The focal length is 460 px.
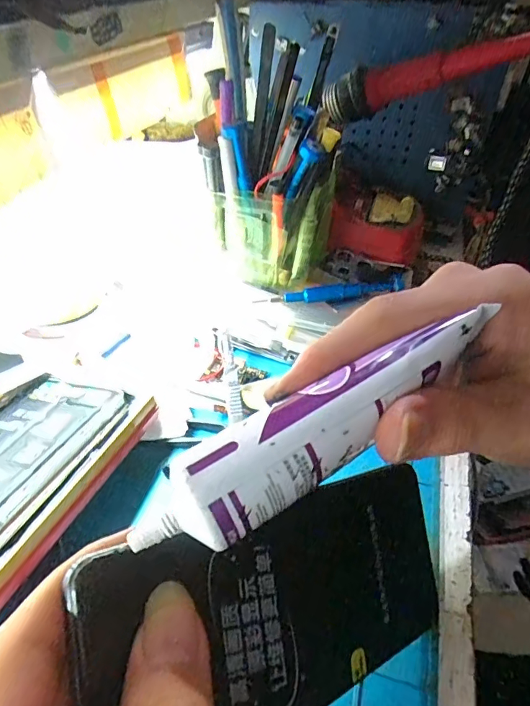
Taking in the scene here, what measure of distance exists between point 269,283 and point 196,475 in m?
0.263

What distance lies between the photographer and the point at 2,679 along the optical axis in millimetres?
105

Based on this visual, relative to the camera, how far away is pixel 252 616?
0.494 feet

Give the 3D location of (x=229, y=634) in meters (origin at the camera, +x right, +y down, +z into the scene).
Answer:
(-0.011, 0.089, 0.145)

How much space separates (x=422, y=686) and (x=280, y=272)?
0.268 meters

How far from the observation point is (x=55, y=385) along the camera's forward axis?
303 mm

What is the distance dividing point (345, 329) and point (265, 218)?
0.667 feet

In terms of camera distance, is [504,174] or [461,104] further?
[504,174]

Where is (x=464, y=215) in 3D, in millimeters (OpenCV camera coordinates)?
(211, -145, 488)

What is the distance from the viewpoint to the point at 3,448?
0.823ft

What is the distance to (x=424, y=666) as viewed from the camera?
202mm

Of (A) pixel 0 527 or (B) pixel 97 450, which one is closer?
(A) pixel 0 527

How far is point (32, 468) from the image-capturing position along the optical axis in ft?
0.778

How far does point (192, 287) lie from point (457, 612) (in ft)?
0.929

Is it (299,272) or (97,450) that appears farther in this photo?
(299,272)

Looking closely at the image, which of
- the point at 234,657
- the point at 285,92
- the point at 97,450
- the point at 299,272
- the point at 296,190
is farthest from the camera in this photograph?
the point at 299,272

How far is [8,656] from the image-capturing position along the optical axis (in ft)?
0.356

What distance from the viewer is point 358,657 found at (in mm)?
177

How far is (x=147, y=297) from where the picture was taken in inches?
15.09

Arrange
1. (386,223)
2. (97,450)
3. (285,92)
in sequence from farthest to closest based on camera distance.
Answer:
(386,223) > (285,92) > (97,450)

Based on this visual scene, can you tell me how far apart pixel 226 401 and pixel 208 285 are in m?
0.117

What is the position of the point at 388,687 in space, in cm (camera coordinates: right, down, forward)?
(5.2, 14.2, 19.6)
